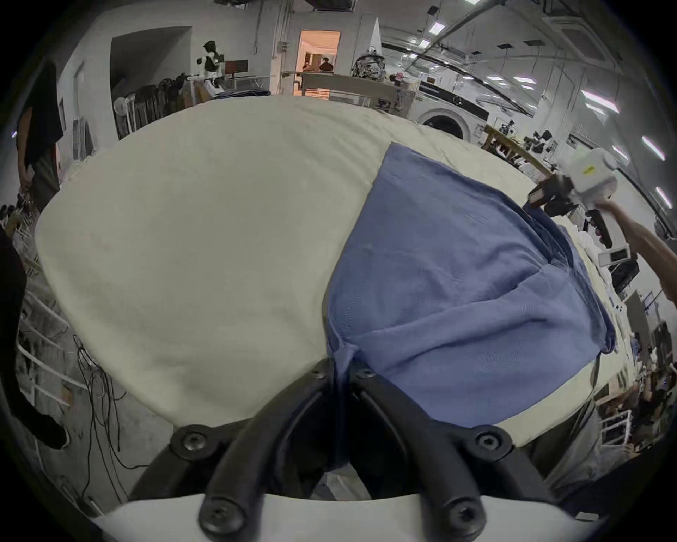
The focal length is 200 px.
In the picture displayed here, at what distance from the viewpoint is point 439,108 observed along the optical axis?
1.02 m

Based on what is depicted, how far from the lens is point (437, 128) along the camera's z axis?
3.830ft

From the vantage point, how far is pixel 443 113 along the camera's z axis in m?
1.05

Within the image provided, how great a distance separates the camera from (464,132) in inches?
43.73

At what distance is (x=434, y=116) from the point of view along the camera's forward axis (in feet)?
3.59
